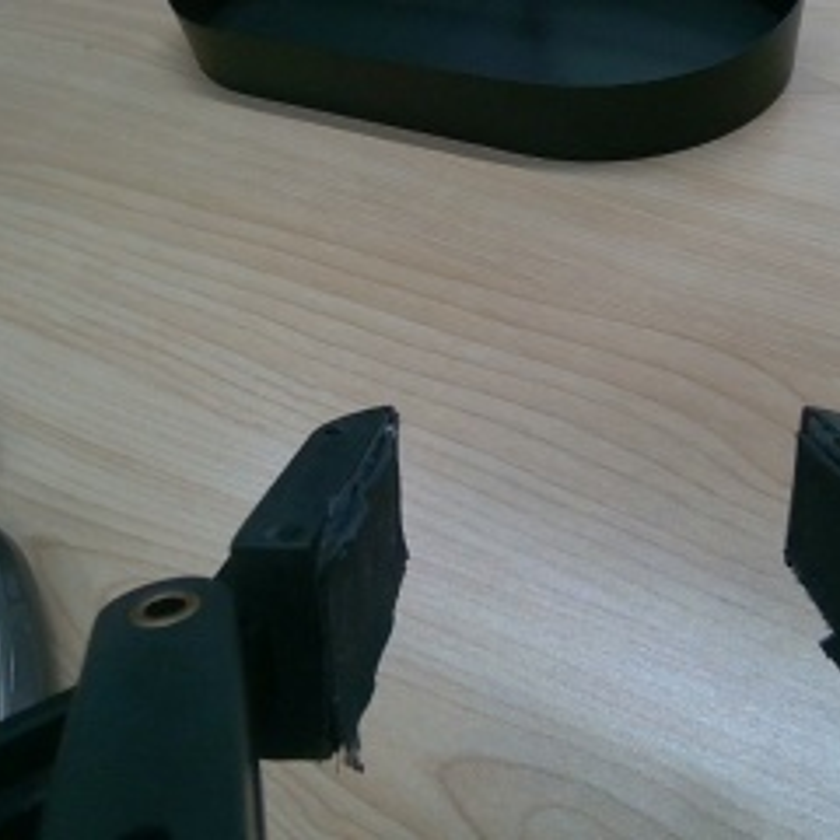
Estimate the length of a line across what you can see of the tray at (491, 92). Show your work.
True size: about 25.0 cm
Opposite edges: (211, 80), (789, 80)
Apparent size = 789 - 211 = 578 px
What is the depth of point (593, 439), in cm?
20.3
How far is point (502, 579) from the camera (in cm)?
18.1
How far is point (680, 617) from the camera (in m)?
0.17
